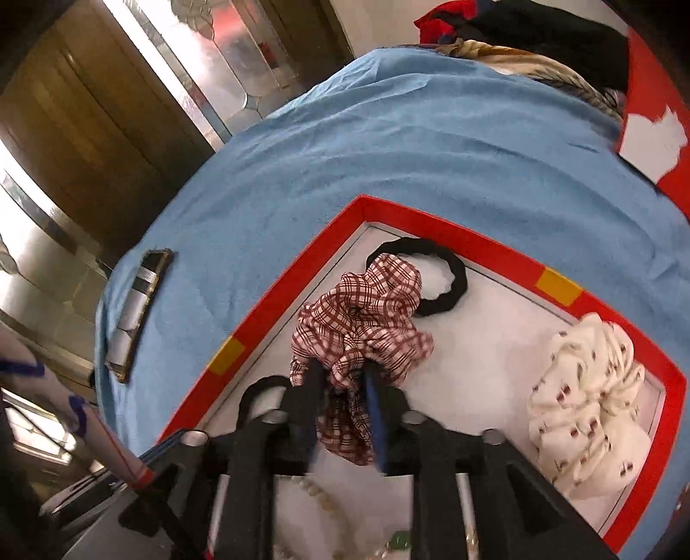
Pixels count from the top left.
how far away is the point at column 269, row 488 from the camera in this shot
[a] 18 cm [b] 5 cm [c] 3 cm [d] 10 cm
[b]

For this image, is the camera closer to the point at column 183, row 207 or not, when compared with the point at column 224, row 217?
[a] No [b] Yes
[a]

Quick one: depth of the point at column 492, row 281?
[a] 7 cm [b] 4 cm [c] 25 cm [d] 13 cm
[d]

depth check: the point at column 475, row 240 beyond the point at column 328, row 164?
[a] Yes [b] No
[b]

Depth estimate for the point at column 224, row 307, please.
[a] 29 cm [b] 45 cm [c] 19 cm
[c]

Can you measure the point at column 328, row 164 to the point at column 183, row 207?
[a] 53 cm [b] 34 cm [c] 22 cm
[c]

